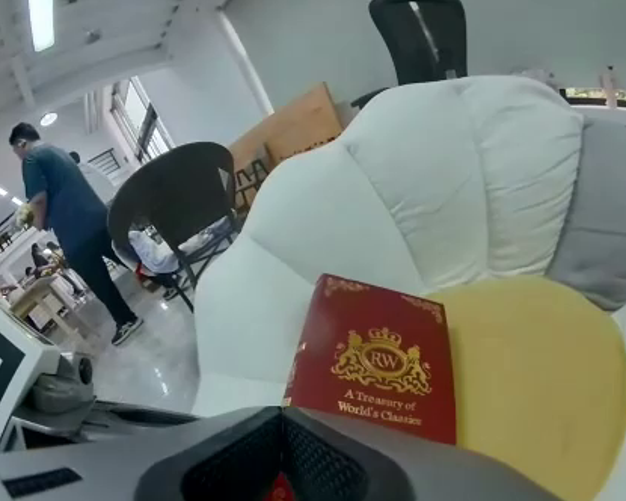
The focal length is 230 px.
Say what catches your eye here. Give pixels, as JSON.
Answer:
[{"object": "person", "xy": [68, 216]}]

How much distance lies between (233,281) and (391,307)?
0.223 metres

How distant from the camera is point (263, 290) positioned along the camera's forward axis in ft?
1.012

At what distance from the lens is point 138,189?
0.537 m

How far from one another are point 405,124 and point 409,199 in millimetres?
137

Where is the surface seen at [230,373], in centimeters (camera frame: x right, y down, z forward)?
(-10.4, 15.4, 24.7)

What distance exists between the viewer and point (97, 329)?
5.932ft

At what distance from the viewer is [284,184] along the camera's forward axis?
40.4 centimetres

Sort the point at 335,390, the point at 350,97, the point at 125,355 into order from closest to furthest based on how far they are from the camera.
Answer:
the point at 335,390 → the point at 125,355 → the point at 350,97

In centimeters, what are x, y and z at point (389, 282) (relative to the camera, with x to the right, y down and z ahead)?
(12.7, 5.1, 36.8)

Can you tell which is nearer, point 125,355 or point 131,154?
point 125,355

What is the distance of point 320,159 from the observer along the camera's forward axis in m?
0.422

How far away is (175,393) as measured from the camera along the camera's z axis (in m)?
0.665

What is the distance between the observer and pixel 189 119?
3.118 metres

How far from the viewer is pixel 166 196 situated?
60.4cm

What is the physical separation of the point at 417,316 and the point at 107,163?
893.3 centimetres

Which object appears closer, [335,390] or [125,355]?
[335,390]

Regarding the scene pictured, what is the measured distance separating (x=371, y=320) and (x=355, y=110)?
2301mm
